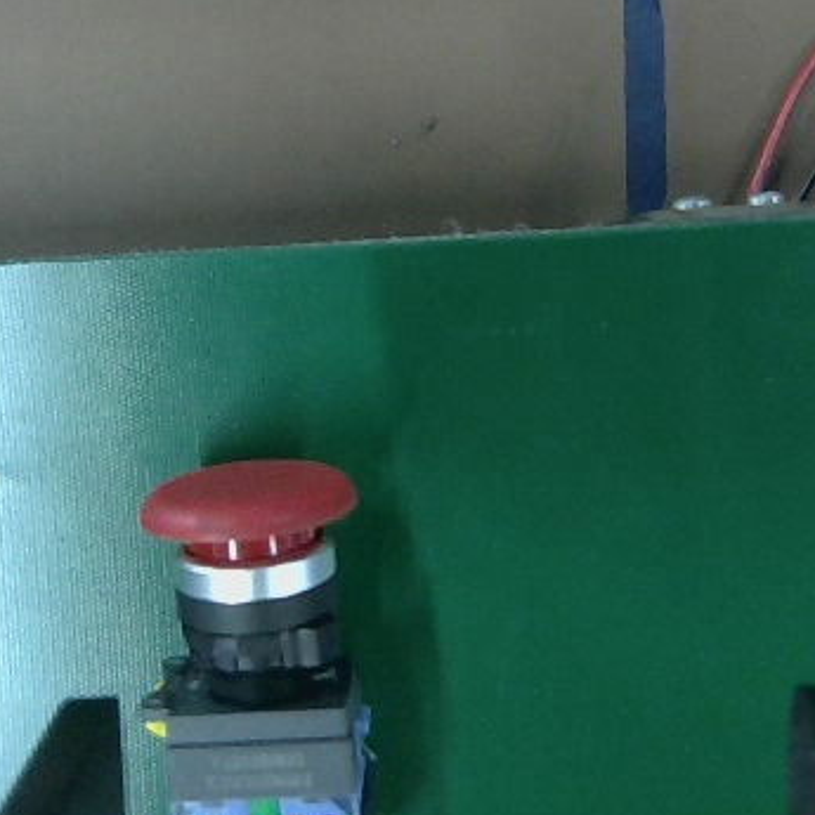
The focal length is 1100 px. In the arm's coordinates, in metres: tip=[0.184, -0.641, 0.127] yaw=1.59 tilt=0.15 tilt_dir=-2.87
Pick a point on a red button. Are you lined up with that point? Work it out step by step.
Red button: pixel (246, 511)
Going straight down, the gripper lands at: (441, 620)
Gap right in the picture ≈ -0.035 m
Gap up in the picture ≈ 0.026 m
Picture right, in the arm's axes = (cos(yaw), sin(yaw)) = (cos(1.59), sin(1.59)) = (-0.019, 1.000)
Picture up, in the arm's axes = (-sin(yaw), cos(yaw)) = (-1.000, -0.019)
Move = gap right · picture right + gap up · picture up = -0.035 · (-0.019, 1.000) + 0.026 · (-1.000, -0.019) = (-0.025, -0.035) m
Goal = tip + move = (0.184, -0.641) + (-0.025, -0.035) = (0.159, -0.676) m
Length of the move = √((-0.025)² + (-0.035)²) = 0.043 m
Lined up (within 0.02 m)? 0.043 ≥ 0.02, so no
